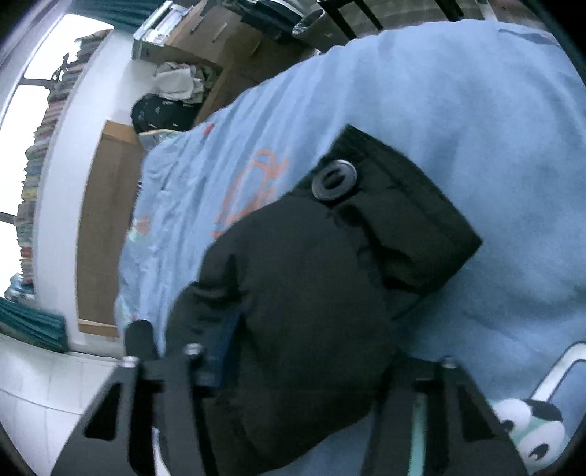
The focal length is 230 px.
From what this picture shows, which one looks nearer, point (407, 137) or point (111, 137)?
point (407, 137)

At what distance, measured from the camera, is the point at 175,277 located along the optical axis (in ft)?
1.231

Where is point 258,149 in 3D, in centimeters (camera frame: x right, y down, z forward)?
(-3.3, -10.3, 22.1)

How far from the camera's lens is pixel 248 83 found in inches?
42.44

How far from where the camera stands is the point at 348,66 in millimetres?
140

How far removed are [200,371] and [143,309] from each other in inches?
35.05

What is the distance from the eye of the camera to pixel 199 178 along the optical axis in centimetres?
37.6

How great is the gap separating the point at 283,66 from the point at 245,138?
1354 millimetres

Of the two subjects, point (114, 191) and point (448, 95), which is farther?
point (114, 191)

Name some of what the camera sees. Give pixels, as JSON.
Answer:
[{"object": "round snap", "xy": [333, 179]}]

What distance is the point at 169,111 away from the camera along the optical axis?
1018 millimetres

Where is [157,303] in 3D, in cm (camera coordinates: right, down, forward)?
(-33.3, 14.1, 49.1)

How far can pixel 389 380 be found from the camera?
0.065 metres

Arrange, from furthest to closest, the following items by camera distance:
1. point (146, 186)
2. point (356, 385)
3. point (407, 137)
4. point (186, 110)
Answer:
point (186, 110) > point (146, 186) > point (407, 137) > point (356, 385)

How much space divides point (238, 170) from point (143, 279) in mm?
830

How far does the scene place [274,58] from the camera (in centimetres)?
106.8

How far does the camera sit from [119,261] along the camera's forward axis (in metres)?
1.133

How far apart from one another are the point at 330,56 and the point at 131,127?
146.2 cm
